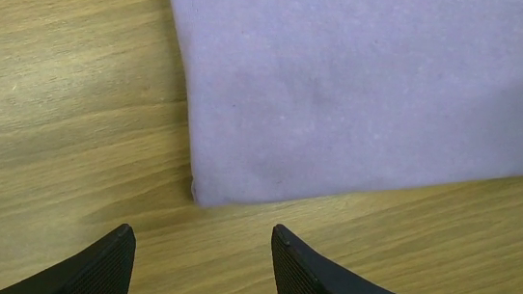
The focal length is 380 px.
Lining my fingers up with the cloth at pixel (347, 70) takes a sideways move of 3.1 inches right.
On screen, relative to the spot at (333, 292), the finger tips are higher.
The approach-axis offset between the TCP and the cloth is 4.0 inches.
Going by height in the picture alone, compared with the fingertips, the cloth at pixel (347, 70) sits higher.
